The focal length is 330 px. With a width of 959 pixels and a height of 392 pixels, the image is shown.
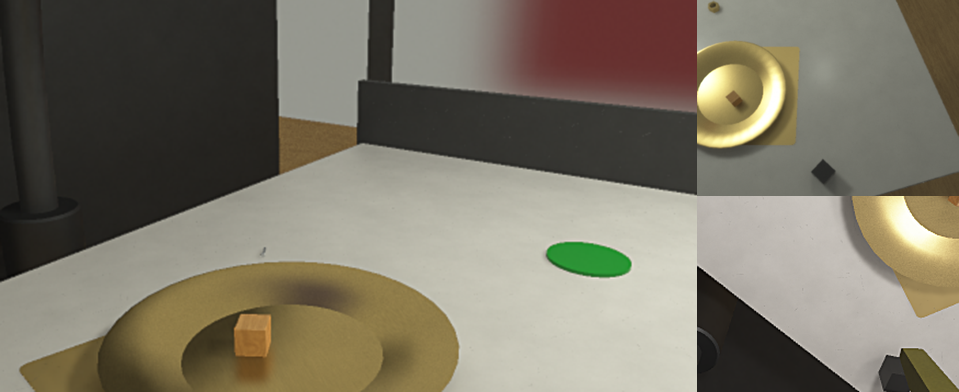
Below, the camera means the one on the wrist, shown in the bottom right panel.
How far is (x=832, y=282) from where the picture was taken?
0.429m

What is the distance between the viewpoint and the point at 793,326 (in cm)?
46.3

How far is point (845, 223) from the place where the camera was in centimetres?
38.7

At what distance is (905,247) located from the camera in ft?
1.292

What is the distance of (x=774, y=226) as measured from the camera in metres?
0.382

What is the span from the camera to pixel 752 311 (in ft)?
2.713
